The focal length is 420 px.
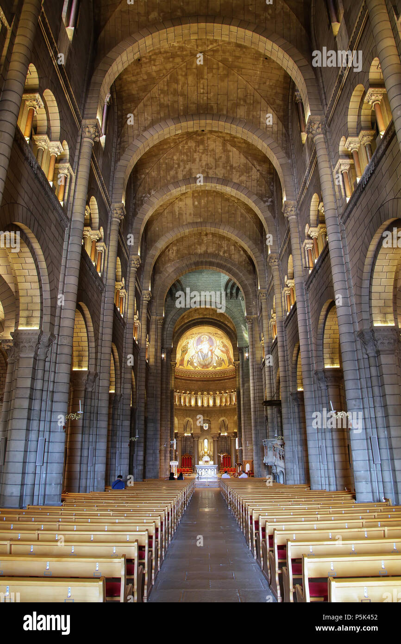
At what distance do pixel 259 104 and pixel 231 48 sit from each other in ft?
10.2

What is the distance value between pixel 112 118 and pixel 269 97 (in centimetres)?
868

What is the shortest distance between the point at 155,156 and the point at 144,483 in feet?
69.3

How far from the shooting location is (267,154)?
23516mm

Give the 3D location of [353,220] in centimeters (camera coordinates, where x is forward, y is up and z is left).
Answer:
(1309, 319, -482)

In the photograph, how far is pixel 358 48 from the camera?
12.4 meters

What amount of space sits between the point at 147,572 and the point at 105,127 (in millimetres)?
19994

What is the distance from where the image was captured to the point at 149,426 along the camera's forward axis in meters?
34.1

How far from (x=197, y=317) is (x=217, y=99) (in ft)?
104

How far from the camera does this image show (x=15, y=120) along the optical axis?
29.6 feet

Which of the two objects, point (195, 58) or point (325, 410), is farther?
point (195, 58)

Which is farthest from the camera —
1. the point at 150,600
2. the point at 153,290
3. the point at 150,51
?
the point at 153,290

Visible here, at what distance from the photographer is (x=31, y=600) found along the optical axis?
3.38m

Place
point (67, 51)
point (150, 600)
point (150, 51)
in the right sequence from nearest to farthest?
point (150, 600)
point (67, 51)
point (150, 51)

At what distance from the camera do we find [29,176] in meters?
11.1

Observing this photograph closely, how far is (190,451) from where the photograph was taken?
57844 mm

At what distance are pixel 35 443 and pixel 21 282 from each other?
469 cm

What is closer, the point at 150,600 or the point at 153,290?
the point at 150,600

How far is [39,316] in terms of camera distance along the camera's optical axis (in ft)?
41.1

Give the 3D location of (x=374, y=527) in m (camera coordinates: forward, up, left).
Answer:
(6.08, -3.00, -2.54)

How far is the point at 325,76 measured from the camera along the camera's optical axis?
53.4 feet

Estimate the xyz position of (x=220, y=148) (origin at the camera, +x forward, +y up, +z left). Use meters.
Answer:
(28.23, 11.78, -1.34)

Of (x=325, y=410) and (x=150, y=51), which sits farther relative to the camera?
(x=150, y=51)
